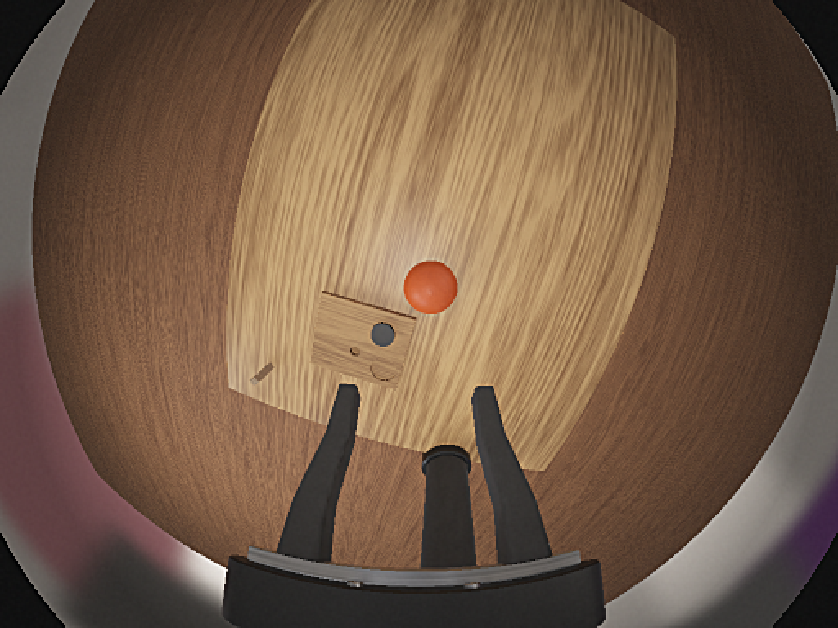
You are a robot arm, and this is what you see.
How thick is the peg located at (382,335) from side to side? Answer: roughly 3.4 cm
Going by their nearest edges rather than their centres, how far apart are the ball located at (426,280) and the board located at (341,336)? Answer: roughly 2.5 cm
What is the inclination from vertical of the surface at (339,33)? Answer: roughly 90 deg
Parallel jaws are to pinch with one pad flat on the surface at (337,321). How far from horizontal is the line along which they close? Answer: roughly 90 deg
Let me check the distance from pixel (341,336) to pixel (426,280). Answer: roughly 16.2 cm
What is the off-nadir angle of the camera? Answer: roughly 17 deg
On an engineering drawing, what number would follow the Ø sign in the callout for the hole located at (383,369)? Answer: roughly 3.9 cm
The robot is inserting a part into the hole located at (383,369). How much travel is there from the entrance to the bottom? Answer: roughly 0.4 cm
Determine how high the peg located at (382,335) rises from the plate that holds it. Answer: roughly 0.6 cm
